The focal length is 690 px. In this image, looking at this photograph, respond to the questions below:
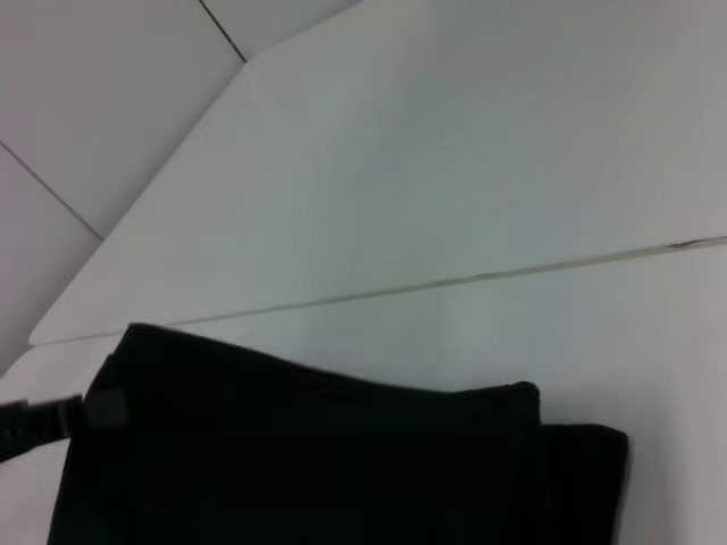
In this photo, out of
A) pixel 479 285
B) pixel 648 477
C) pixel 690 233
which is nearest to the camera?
pixel 648 477

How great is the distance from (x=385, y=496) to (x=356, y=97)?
51.4 centimetres

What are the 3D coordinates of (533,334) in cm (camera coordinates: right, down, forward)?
(8.3, 3.1, 35.3)

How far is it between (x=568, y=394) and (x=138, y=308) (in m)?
0.465

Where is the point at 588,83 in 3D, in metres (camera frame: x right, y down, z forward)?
(0.156, -0.137, 0.496)

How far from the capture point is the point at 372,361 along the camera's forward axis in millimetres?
409

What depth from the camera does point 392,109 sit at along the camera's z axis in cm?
66.0

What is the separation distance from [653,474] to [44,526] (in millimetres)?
407

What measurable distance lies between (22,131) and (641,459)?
2.644 feet

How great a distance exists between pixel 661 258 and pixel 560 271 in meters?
0.052

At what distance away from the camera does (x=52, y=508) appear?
0.492 m

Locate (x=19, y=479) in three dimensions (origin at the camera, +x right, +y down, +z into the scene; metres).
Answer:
(-0.276, 0.162, 0.547)

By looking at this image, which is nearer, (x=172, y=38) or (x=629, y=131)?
(x=629, y=131)

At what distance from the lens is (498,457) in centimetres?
30.4

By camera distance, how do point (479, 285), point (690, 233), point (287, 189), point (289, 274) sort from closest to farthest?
point (690, 233)
point (479, 285)
point (289, 274)
point (287, 189)

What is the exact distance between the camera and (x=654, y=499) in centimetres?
26.1

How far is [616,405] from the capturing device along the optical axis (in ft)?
0.978

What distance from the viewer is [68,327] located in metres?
0.724

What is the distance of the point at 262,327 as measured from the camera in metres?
0.506

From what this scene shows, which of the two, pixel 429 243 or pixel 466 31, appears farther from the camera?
pixel 466 31

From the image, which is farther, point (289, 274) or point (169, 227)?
point (169, 227)

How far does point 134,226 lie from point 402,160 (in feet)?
1.372

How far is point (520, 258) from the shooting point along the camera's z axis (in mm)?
401
